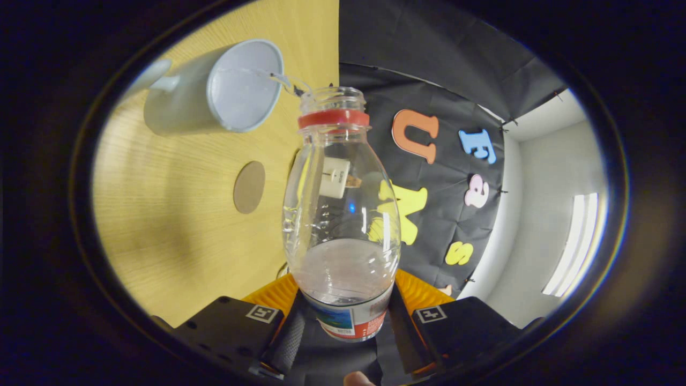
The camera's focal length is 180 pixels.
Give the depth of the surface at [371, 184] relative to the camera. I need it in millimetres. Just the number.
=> 77
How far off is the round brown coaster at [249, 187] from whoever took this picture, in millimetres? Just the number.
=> 282
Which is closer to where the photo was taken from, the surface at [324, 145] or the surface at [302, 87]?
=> surface at [324, 145]
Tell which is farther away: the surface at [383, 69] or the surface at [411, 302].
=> surface at [383, 69]
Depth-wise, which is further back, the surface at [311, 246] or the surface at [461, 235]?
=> surface at [461, 235]
